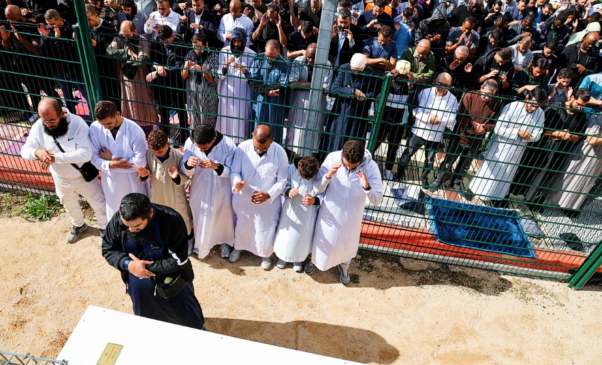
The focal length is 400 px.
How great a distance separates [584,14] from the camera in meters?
10.7

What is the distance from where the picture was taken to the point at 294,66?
174 inches

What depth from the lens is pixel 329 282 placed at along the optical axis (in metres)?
4.73

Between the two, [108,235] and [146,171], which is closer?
[108,235]

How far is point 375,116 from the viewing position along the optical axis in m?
4.29

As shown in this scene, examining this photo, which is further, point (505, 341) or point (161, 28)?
point (161, 28)

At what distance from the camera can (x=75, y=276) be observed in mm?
4441

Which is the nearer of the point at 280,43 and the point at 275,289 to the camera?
the point at 275,289

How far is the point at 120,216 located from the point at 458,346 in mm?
3516

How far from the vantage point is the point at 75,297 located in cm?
421

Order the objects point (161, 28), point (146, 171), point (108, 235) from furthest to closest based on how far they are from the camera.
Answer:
point (161, 28) > point (146, 171) > point (108, 235)

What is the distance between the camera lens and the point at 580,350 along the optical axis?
423 centimetres

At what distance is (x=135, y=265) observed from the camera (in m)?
2.94

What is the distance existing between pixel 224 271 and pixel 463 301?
2.84 meters

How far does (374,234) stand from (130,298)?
297 centimetres

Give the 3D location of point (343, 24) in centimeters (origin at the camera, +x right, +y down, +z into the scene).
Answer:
(73, -271, 682)

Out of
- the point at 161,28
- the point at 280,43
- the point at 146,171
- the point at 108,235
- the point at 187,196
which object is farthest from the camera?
the point at 280,43

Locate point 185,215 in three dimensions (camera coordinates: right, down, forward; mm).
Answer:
(-1347, 385, 4629)

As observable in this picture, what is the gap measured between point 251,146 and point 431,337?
2771mm

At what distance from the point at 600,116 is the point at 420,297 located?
353 cm

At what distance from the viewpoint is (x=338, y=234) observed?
4.34 meters

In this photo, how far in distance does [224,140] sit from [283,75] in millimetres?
1312

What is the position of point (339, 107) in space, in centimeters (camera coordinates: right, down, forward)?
(50, -98, 518)
